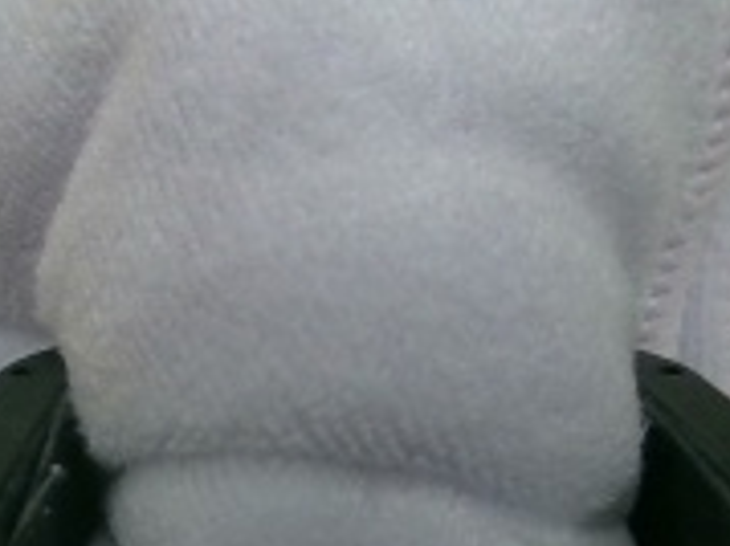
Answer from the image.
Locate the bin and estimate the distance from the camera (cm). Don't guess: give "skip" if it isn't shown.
skip
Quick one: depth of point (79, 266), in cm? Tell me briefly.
7.8cm.
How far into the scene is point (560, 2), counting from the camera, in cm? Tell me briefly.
It's about 7.9cm away.
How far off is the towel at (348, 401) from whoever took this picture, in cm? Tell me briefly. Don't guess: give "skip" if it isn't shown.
I'd estimate 7.0cm.
